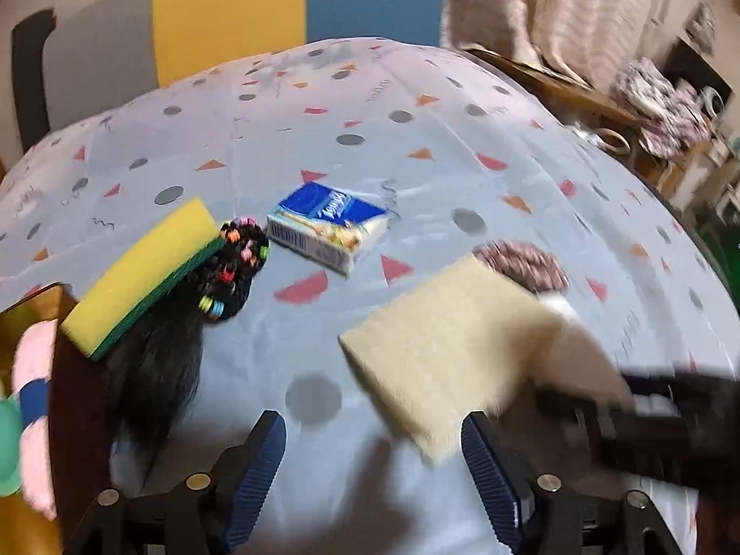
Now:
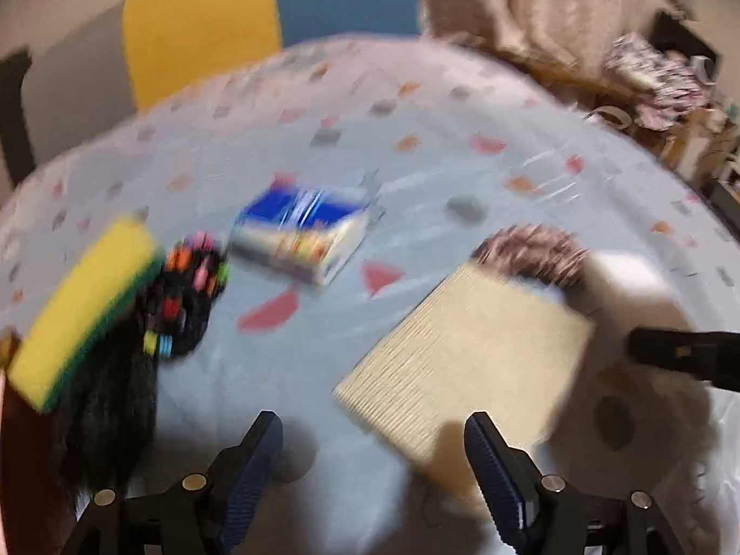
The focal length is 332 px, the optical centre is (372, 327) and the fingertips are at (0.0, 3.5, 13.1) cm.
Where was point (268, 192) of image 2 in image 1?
[304, 189]
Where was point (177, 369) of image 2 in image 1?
[221, 328]
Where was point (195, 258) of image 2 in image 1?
[242, 239]
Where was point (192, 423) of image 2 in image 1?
[235, 373]
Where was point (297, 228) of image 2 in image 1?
[330, 224]
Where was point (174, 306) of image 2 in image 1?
[229, 277]
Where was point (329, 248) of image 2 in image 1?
[357, 243]
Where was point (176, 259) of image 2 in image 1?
[227, 237]
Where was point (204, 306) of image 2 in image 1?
[248, 279]
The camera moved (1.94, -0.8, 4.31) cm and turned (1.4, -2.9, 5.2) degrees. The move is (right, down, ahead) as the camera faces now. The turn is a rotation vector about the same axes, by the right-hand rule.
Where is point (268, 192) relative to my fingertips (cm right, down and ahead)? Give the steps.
Same point in image 1: (304, 189)
Lens distortion: too large to triangulate
Depth by eye: about 20.4 cm
Right of the camera: about -7.1 cm
Down from the camera: about -9.2 cm
From the fingertips = (right, down, depth) - fingertips = (-7.1, -9.2, 20.4) - (0.0, 3.5, 13.1) = (-7.1, -12.7, 7.3) cm
If I closed now, would that point be between the fingertips? no
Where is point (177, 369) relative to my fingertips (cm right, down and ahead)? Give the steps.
Same point in image 1: (221, 328)
Lens distortion: too large to triangulate
Depth by eye: about 15.6 cm
Right of the camera: about -10.5 cm
Down from the camera: about 2.3 cm
From the fingertips = (right, down, depth) - fingertips = (-10.5, 2.3, 15.6) - (0.0, 3.5, 13.1) = (-10.5, -1.2, 2.5) cm
If I closed now, would that point be between the fingertips? no
